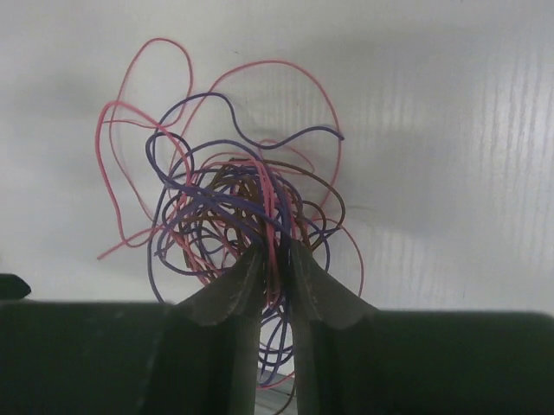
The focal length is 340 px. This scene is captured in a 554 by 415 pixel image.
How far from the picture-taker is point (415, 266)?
19.8 cm

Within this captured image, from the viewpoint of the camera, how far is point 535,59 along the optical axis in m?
0.155

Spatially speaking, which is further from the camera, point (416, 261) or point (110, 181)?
point (110, 181)

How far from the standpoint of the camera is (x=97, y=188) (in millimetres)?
287

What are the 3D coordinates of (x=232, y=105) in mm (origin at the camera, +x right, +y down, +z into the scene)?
(-30, -65, 220)

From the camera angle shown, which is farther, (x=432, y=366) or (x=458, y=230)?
(x=458, y=230)

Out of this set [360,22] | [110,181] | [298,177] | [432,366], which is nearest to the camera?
[432,366]

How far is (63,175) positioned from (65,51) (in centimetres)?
10.4

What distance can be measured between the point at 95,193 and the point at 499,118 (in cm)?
29.6

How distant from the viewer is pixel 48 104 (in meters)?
0.288

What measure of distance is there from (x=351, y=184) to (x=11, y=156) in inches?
12.92

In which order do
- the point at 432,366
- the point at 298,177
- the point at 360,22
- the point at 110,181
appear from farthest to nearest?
1. the point at 110,181
2. the point at 298,177
3. the point at 360,22
4. the point at 432,366

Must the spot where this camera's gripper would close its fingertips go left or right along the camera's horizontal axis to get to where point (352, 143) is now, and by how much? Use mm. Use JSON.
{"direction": "right", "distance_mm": 44}

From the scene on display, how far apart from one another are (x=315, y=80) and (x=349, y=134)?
1.44 inches

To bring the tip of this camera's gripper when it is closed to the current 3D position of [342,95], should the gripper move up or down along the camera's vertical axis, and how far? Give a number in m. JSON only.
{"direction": "up", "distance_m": 0.080}

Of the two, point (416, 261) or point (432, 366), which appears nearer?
point (432, 366)

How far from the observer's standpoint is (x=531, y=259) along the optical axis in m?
0.174

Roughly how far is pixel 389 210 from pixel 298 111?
80mm

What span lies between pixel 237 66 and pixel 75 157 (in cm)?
17.4

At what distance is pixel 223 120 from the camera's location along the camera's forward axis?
22.5 cm

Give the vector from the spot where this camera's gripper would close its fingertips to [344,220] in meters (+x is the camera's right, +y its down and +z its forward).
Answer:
(0.041, -0.009, 0.058)

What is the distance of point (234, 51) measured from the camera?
21.2cm

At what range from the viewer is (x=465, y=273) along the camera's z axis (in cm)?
18.8

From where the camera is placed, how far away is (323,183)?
20.5 cm

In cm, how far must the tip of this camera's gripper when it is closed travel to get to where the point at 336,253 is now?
7.7

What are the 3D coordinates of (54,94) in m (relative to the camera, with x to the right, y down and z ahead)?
(-0.190, -0.094, 0.284)

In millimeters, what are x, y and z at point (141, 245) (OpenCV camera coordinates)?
(-115, 33, 282)
